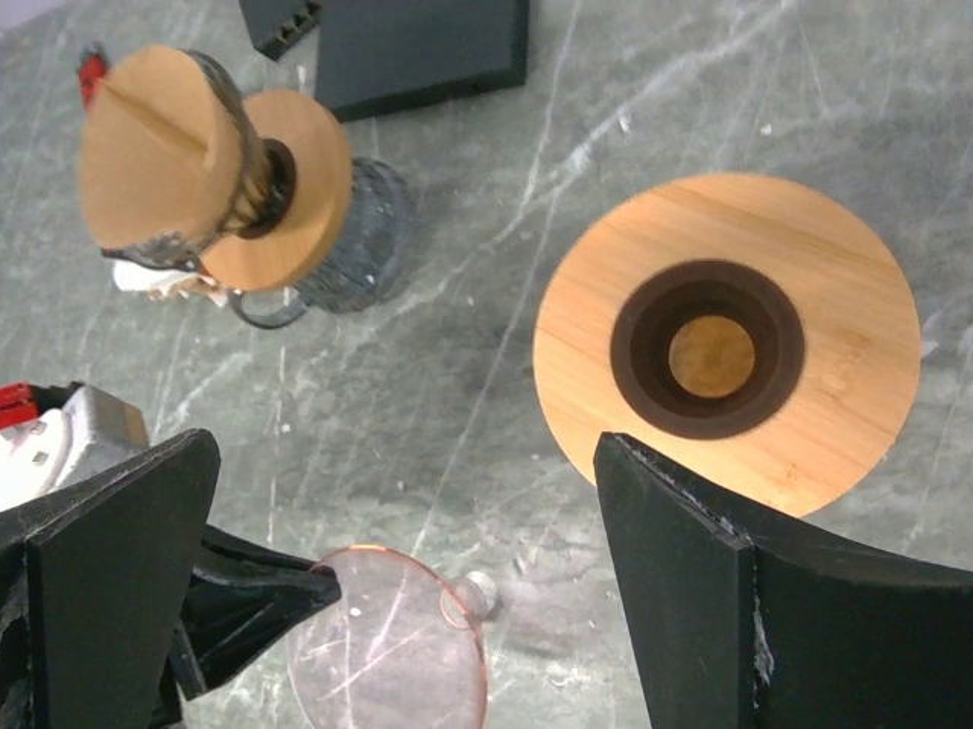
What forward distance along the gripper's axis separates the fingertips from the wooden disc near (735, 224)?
I'd say 0.095m.
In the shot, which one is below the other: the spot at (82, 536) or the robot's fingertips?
In the shot, the spot at (82, 536) is below the robot's fingertips.
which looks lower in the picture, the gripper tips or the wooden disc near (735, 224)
In the picture, the gripper tips appear lower than the wooden disc near (735, 224).
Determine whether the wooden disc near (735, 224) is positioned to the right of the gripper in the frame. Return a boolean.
true
